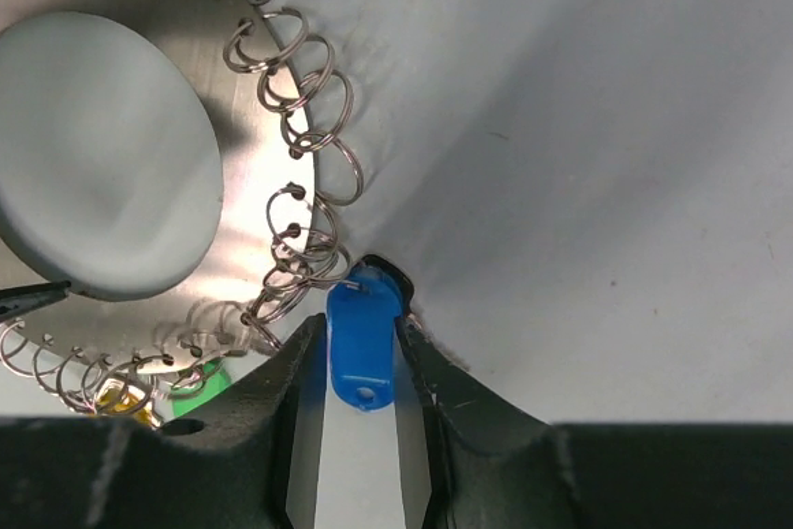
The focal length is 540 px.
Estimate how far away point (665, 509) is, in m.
0.03
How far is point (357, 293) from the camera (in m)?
0.15
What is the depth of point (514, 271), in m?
0.15
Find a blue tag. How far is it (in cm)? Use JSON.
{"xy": [364, 304], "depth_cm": 15.5}
